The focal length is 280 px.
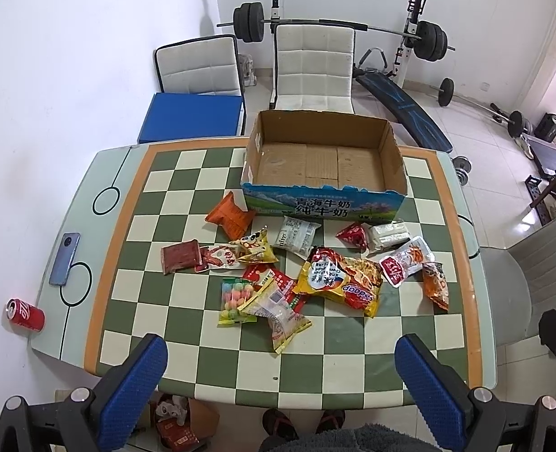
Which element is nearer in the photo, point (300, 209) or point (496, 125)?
point (300, 209)

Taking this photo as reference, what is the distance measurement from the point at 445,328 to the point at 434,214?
0.992 feet

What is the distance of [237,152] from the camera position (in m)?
0.79

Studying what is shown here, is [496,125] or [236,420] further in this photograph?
[496,125]

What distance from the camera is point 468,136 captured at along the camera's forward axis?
2.04m

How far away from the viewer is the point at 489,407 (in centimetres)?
5.5

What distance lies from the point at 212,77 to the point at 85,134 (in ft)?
2.31

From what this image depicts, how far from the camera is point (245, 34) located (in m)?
1.62

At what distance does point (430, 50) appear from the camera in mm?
1541

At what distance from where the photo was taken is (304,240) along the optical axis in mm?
597

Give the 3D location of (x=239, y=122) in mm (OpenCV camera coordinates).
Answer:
(-168, -460, 1157)

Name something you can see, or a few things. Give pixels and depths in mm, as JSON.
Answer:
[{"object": "blue phone", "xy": [64, 259], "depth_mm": 608}, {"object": "green-and-cream checkered table", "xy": [215, 368], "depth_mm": 482}, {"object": "large yellow noodle bag", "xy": [341, 282], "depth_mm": 527}, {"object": "dark red packet", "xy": [180, 256], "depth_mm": 603}, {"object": "pastel candy bag", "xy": [235, 302], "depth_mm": 526}, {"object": "empty cardboard box", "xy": [323, 160], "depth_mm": 734}]

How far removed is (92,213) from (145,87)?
71.4cm

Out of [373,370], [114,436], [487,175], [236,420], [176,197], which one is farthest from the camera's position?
[487,175]

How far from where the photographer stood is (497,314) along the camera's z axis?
0.76 m

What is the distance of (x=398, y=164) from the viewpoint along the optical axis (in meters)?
0.59

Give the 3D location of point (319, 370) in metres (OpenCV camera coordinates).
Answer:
(0.081, 0.275, 0.475)

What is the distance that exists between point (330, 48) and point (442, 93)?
1698 millimetres
